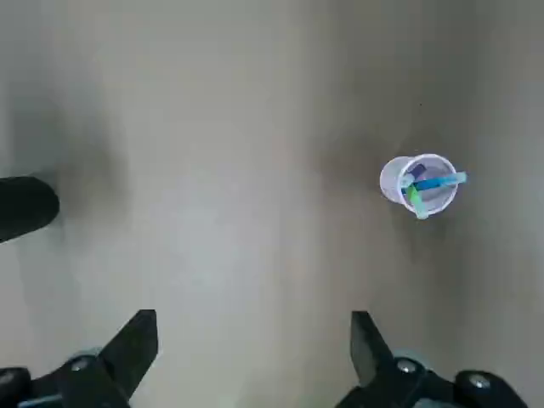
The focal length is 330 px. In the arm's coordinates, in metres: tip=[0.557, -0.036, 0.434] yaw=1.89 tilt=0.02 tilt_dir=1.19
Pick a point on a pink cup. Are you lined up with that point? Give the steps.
Pink cup: at (418, 184)
Going straight down, the gripper lands at: (268, 202)
Offset right in the image: about 0.239 m
Offset up in the image: about 0.035 m
Image right, in the arm's axes = (cos(yaw), sin(yaw)) = (cos(1.89), sin(1.89)) = (-0.314, 0.949)
Image up, in the arm's axes = (-sin(yaw), cos(yaw)) = (-0.949, -0.314)
Move = offset right * image right + offset up * image up = 0.239 * (-0.314, 0.949) + 0.035 * (-0.949, -0.314) = (-0.108, 0.216) m
New position = tip + move = (0.557, -0.036) + (-0.108, 0.216) = (0.449, 0.180) m
Distance to move = sqrt((-0.108)^2 + 0.216^2) = 0.241 m
Lined up (within 0.02 m)? 0.241 >= 0.02, so no
